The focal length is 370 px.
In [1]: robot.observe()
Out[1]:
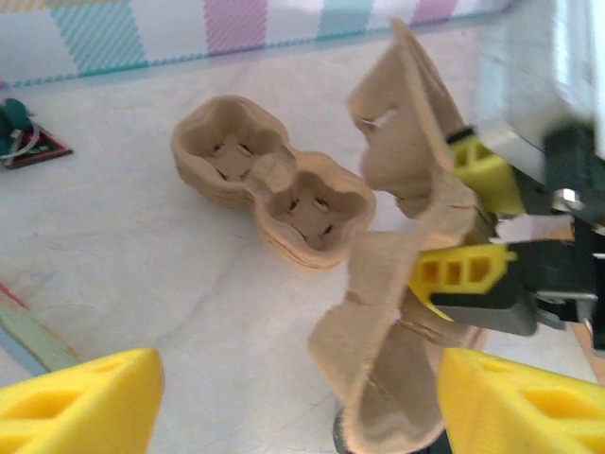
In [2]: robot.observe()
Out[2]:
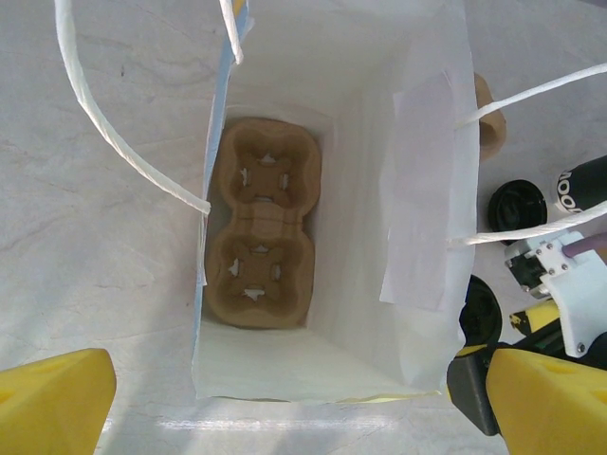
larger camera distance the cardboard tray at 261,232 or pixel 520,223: pixel 520,223
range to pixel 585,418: 6 centimeters
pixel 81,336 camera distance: 37 centimeters
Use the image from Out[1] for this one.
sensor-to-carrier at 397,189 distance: 18 centimeters
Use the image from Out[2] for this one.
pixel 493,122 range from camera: 42 centimeters
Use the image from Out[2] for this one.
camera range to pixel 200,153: 42 centimeters
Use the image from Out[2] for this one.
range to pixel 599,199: 46 centimeters
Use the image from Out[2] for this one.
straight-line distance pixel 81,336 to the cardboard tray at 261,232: 21 centimeters
